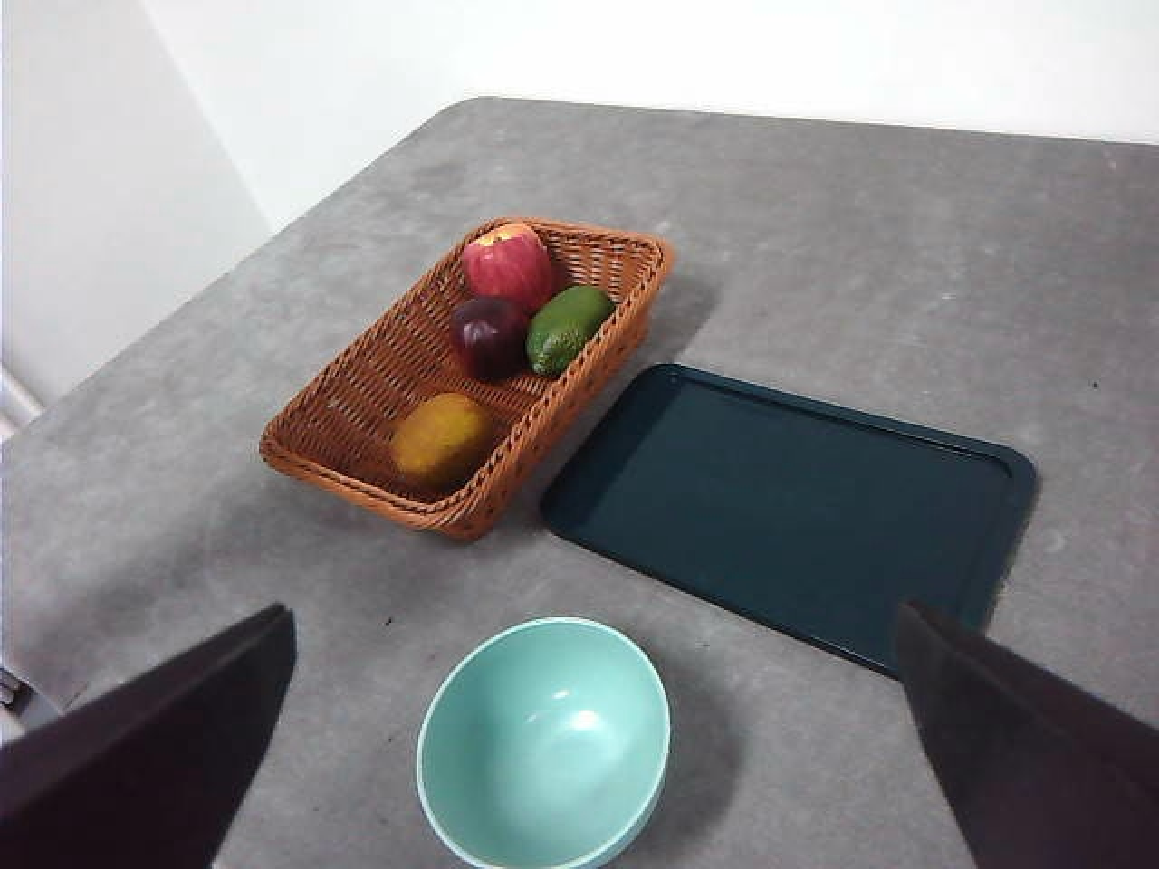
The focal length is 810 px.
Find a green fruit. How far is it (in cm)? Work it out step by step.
Location: (571, 326)
Opposite edges: (529, 366), (596, 288)
Span in the image = sqrt((596 - 529)**2 + (366 - 288)**2) = 103 px
Physical span ~ 7.7 cm
Depth = focal length * physical span / span in the image = 810 * 7.7 / 103 = 60.6 cm
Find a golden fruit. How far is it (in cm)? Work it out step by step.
Location: (444, 437)
Opposite edges: (403, 477), (479, 402)
Span in the image = sqrt((479 - 403)**2 + (477 - 402)**2) = 107 px
Physical span ~ 7.2 cm
Depth = focal length * physical span / span in the image = 810 * 7.2 / 107 = 54.5 cm
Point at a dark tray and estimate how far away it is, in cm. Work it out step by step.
Location: (792, 509)
Opposite edges: (597, 426), (1002, 582)
Span in the image = sqrt((1002 - 597)**2 + (582 - 426)**2) = 434 px
Physical span ~ 27.1 cm
Depth = focal length * physical span / span in the image = 810 * 27.1 / 434 = 50.6 cm
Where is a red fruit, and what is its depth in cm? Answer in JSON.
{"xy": [511, 263], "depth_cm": 62.4}
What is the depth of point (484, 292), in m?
0.637
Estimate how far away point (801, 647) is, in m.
0.435
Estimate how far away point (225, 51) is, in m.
1.234
